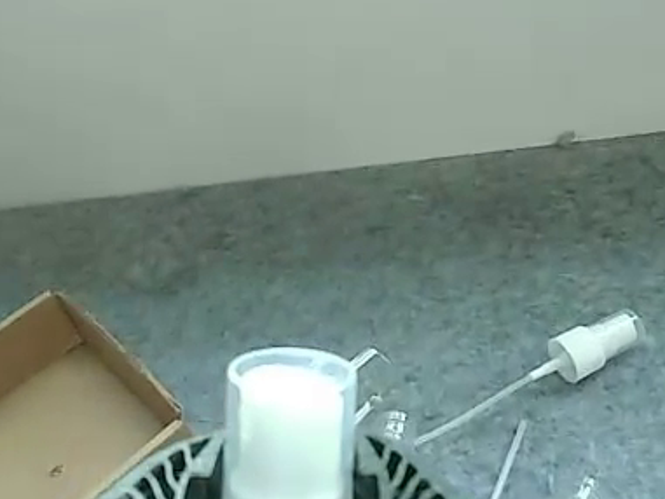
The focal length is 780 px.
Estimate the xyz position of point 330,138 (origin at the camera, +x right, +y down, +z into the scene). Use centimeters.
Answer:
(-0.1, -7.4, 53.4)

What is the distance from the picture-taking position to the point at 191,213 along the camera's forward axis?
1.808ft

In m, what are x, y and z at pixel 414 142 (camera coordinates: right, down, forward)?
(0.054, -0.071, 0.526)

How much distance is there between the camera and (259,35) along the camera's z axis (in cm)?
49.1

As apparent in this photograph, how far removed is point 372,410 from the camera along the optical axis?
38.7cm

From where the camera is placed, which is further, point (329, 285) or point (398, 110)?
point (398, 110)

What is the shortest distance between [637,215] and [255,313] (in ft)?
0.731

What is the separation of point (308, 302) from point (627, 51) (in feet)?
0.767

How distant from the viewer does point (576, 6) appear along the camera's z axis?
44.9cm

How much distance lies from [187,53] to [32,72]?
0.112 metres

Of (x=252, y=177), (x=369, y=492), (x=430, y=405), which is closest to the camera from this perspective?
(x=369, y=492)

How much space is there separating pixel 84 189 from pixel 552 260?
1.166ft

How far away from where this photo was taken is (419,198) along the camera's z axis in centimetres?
50.0

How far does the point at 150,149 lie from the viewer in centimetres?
56.4

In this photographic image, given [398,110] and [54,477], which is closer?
[54,477]

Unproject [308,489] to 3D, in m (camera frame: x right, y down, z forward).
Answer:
(-0.004, 0.035, 0.113)

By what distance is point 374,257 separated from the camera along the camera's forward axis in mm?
471

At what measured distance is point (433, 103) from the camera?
504mm

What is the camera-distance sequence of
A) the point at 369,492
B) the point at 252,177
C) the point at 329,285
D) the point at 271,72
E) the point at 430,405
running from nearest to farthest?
the point at 369,492 → the point at 430,405 → the point at 329,285 → the point at 271,72 → the point at 252,177

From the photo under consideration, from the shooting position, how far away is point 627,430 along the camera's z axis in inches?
13.61

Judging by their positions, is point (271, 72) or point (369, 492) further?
point (271, 72)

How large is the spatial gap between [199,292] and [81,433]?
0.370ft

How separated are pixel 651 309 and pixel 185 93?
1.046ft
